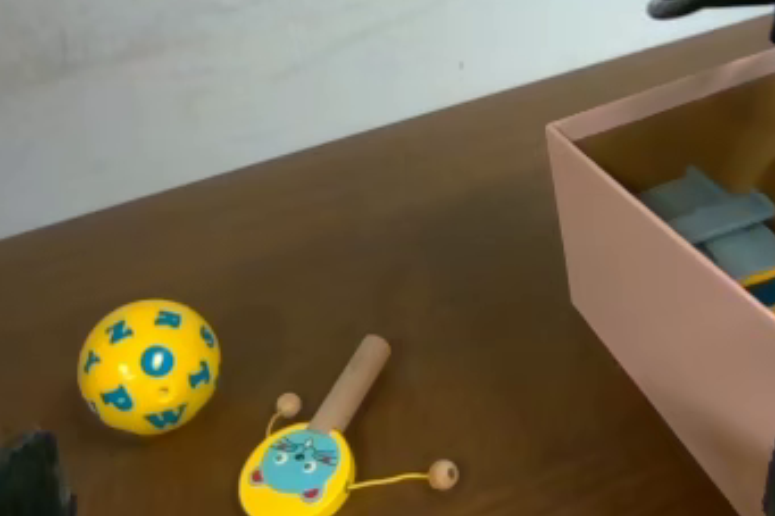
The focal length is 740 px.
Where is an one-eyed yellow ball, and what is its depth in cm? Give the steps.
Location: (153, 348)
Edges: (102, 319), (196, 413)
Span in the image = sqrt((196 - 102)^2 + (413 - 319)^2) = 133 px
Physical span: about 6.1 cm
Distance = focal length * physical span / span in the image = 740 * 6.1 / 133 = 33.9 cm
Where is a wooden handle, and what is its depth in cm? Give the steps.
Location: (355, 383)
Edges: (322, 433), (381, 338)
Span in the image = sqrt((381 - 322)^2 + (433 - 338)^2) = 112 px
Physical span: about 5.5 cm
Distance = focal length * physical span / span in the image = 740 * 5.5 / 112 = 36.3 cm
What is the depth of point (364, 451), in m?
0.326
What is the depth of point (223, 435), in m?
0.354
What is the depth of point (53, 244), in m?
0.573
